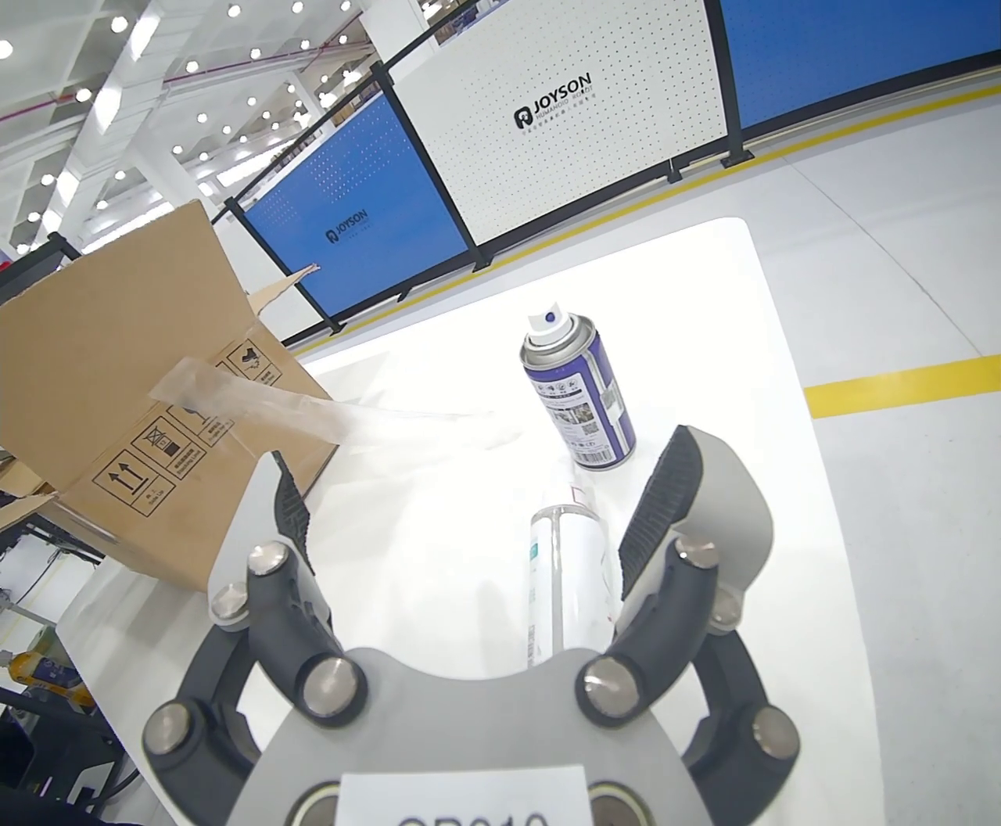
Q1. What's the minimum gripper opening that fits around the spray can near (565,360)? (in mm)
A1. 40 millimeters wide.

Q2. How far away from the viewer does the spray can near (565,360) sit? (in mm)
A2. Roughly 188 millimeters.

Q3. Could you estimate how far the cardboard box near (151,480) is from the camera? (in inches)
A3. 11.1 inches from the camera.

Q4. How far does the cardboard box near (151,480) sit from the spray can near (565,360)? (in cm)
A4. Close to 31.9 centimeters.

